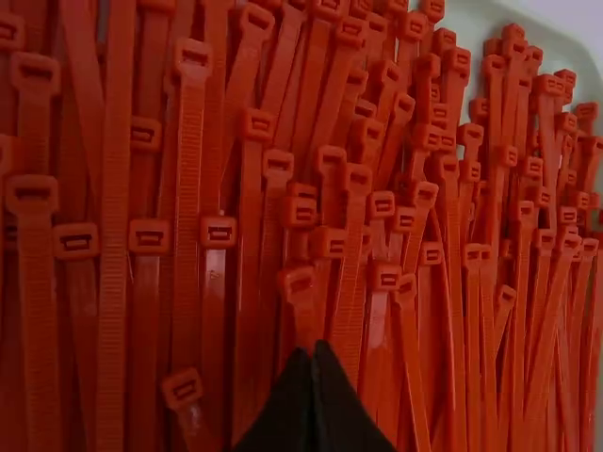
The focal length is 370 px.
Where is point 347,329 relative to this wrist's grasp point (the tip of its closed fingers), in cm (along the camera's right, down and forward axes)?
(1.1, -0.5, 1.4)

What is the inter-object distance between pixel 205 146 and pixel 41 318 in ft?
0.178

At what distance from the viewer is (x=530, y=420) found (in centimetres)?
15.6

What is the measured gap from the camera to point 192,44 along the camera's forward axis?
0.297 feet

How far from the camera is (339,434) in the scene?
0.055m

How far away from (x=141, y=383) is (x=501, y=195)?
0.464 ft

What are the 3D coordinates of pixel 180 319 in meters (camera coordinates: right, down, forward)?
(-0.033, 0.023, 0.094)

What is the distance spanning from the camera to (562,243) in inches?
6.07

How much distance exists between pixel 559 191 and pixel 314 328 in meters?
0.147

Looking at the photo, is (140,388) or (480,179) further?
(480,179)

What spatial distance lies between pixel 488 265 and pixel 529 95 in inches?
3.32

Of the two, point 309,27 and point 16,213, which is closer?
point 16,213

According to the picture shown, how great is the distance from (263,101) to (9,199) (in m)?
0.065

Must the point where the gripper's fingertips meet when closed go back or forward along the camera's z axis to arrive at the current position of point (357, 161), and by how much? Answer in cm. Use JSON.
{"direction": "forward", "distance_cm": 1.8}

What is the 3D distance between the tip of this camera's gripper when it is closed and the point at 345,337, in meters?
0.017

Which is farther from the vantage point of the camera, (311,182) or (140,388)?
(311,182)

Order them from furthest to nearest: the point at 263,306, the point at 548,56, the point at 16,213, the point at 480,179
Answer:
the point at 548,56, the point at 480,179, the point at 263,306, the point at 16,213

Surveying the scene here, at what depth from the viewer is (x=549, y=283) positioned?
6.17 inches

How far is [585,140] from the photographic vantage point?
7.35 inches

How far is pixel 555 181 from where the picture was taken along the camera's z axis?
0.172 metres

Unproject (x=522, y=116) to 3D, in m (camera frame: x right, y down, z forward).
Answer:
(0.094, -0.050, 0.161)

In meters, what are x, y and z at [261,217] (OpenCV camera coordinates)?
(-0.013, -0.003, 0.102)

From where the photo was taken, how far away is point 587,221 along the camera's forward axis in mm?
179

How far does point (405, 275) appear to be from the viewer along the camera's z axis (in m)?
0.119

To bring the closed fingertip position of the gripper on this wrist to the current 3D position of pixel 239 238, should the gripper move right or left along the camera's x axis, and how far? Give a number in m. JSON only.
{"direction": "left", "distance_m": 0.019}

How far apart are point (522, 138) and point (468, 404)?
0.113m

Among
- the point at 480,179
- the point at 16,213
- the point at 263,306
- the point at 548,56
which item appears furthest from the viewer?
the point at 548,56
